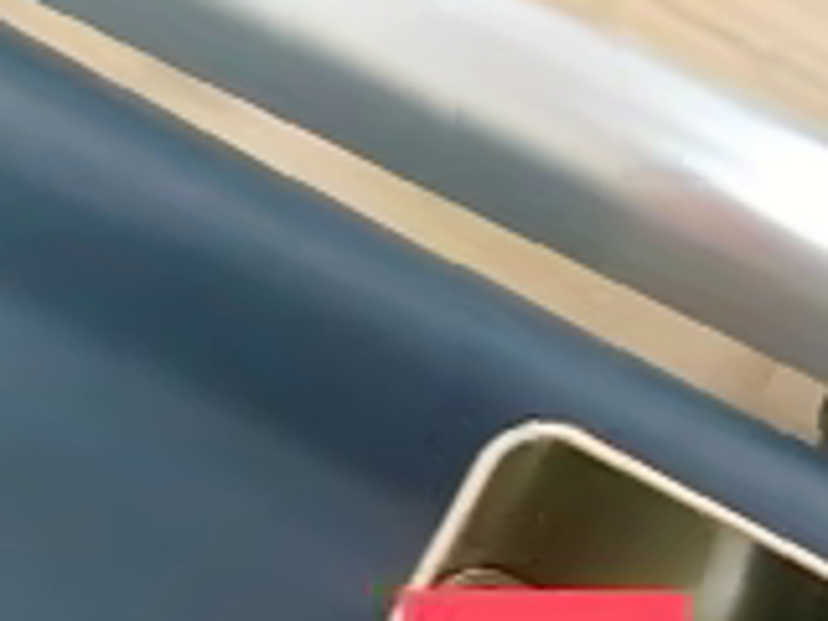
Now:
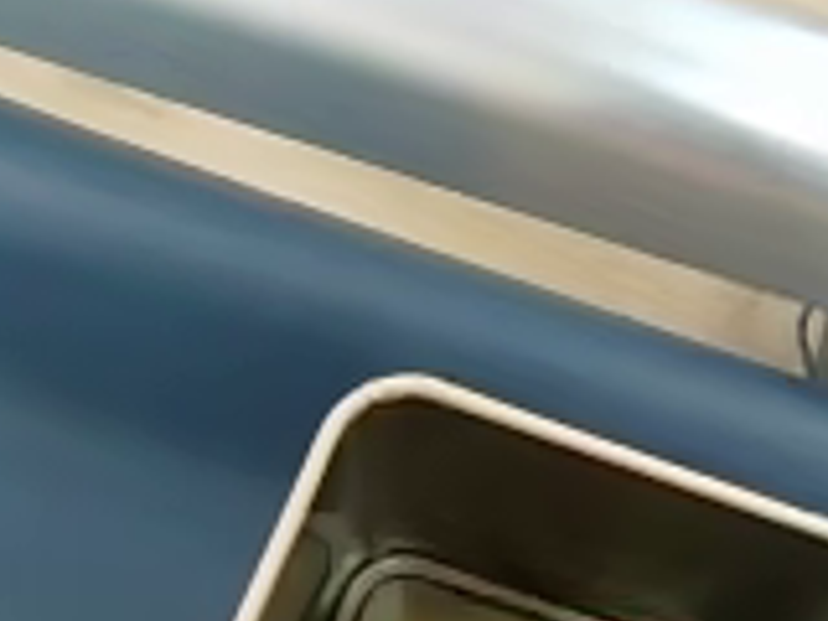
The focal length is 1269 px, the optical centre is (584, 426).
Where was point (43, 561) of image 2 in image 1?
[141, 528]
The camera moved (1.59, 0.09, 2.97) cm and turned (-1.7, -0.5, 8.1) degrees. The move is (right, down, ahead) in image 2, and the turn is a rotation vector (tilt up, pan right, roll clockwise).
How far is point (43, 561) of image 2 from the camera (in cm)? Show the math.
Match in image 1: (141, 528)
Lens distortion: small
Without the rotation = (141, 528) rotated by (1.7, 0.5, -8.1) degrees = (171, 550)
Disparity in x = 171 - 43 = 128 px
Pixels from centre = 171 - 584 = -413 px
Depth = (focal length · move right - pixels from centre · move ahead) / disparity = (1269 · 1.59 - (-413) · 2.97) / 128 = (2017.71 - (-1226.61)) / 128 = 3244.32 / 128 = 25.3 cm
